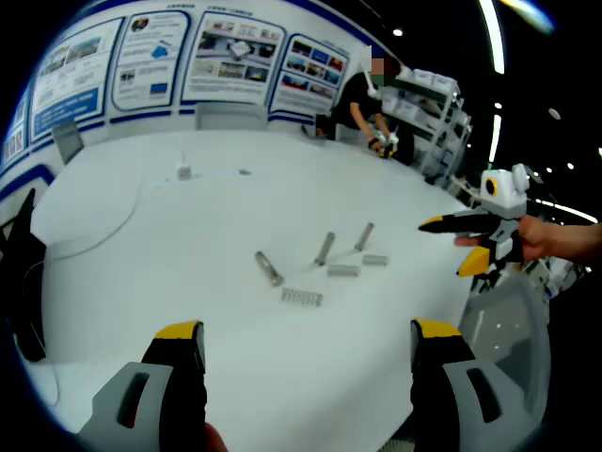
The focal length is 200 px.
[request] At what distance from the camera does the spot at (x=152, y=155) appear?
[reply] 467 mm.
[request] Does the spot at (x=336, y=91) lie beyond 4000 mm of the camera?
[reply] No.
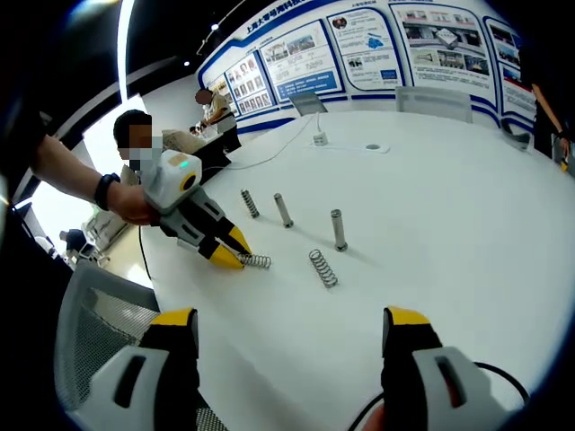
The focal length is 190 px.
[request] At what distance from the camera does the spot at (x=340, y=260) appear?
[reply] 218 mm.
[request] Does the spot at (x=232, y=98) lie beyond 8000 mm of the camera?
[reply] No.
